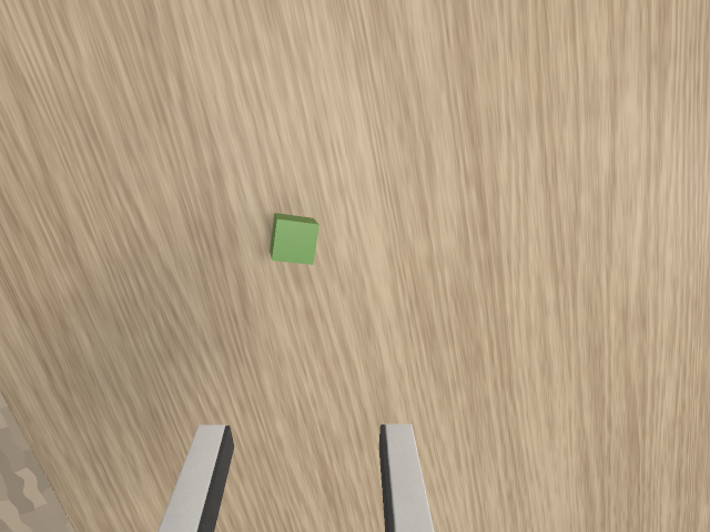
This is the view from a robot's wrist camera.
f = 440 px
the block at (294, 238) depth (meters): 0.39
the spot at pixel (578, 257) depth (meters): 0.51
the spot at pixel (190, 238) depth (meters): 0.40
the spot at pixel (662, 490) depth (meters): 0.66
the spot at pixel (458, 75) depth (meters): 0.42
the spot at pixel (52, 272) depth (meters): 0.38
